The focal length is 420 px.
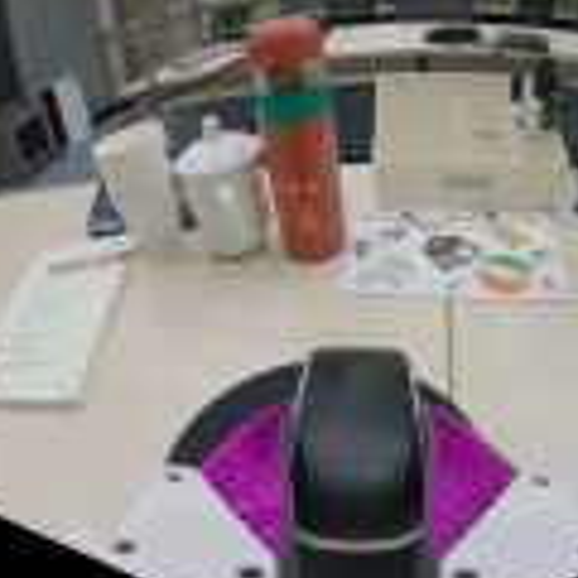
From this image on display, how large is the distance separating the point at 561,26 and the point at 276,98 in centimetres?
343.2

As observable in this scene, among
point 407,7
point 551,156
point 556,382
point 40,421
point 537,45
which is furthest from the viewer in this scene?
point 407,7

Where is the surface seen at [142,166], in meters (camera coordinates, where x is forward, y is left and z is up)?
(0.391, 0.150, 0.118)

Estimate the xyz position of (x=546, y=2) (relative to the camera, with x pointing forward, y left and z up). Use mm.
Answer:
(1814, -1561, 1802)

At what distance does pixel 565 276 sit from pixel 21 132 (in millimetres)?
4410

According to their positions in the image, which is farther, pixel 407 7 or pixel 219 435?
pixel 407 7

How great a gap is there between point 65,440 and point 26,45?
4694 mm

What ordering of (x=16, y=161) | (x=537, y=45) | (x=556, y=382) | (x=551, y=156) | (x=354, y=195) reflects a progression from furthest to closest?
(x=16, y=161) → (x=537, y=45) → (x=354, y=195) → (x=551, y=156) → (x=556, y=382)

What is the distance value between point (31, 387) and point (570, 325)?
478 mm

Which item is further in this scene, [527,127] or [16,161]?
[16,161]

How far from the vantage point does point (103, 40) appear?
4240 mm

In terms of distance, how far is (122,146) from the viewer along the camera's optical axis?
378mm

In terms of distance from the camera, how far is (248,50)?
0.299 m

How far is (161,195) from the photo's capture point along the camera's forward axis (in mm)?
423

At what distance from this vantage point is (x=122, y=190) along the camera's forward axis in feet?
1.320

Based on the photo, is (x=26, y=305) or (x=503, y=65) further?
(x=503, y=65)

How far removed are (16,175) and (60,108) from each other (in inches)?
32.01

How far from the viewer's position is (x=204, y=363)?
1.118 ft

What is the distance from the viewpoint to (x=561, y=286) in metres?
0.319

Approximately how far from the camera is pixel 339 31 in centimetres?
176.5

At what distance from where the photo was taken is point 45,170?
11.537ft

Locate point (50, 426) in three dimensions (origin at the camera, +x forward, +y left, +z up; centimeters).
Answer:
(31.0, 21.4, -12.3)

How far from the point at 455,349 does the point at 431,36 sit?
139.6cm
